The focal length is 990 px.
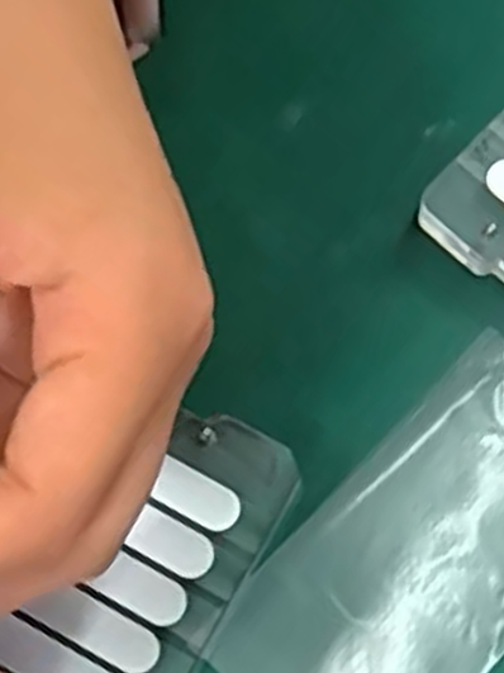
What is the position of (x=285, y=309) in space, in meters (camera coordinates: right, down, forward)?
(0.009, -0.006, 0.246)

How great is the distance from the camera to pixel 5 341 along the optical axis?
0.202 metres

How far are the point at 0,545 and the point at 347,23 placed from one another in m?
0.175

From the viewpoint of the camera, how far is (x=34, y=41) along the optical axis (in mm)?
165

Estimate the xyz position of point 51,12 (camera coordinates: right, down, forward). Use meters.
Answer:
(-0.033, -0.053, 0.170)

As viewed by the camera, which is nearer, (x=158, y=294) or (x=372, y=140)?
(x=158, y=294)

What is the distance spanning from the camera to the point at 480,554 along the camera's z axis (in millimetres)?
230

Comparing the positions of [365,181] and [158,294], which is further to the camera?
[365,181]

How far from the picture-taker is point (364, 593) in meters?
0.230

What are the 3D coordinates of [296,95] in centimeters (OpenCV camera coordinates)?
(1.2, -6.3, 26.2)

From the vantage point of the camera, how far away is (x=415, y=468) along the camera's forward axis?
0.778 ft

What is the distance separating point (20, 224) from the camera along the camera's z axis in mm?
154

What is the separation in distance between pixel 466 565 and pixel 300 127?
11.9 centimetres

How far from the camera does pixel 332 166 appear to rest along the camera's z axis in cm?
25.6

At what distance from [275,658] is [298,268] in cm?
9.5

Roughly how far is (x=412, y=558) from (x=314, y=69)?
0.425 ft

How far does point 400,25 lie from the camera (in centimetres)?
26.3

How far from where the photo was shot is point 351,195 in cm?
25.3

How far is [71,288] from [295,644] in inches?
4.63

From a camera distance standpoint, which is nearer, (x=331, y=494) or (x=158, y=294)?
(x=158, y=294)

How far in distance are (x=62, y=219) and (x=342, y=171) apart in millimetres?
116
